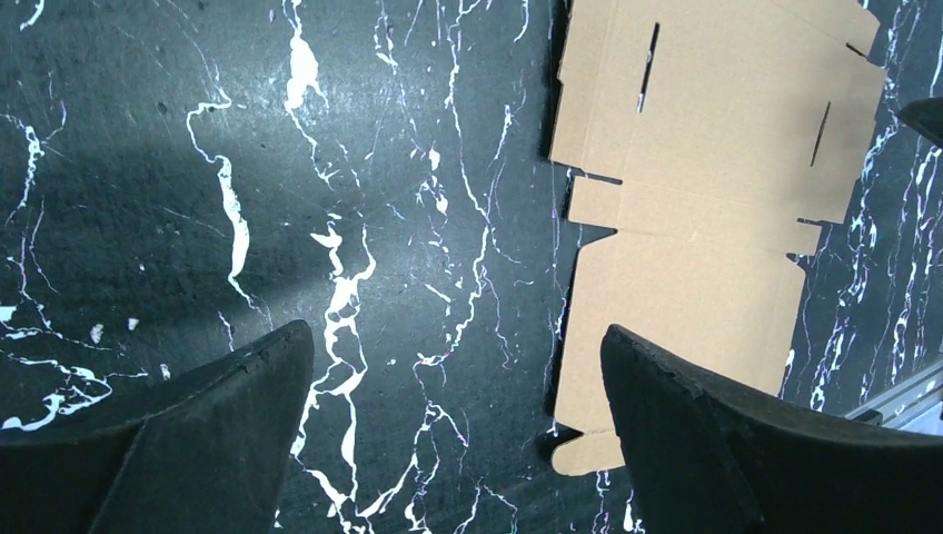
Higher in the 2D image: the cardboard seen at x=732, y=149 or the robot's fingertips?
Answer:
The cardboard seen at x=732, y=149 is higher in the 2D image.
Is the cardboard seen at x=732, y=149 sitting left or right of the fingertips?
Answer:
Horizontally, the cardboard seen at x=732, y=149 is offset from the gripper to the right.
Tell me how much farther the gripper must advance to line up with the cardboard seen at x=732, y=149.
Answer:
Only counting the approach direction, the cardboard seen at x=732, y=149 is forward of the fingertip plane by 7.5in.
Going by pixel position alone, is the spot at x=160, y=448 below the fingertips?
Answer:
Yes.
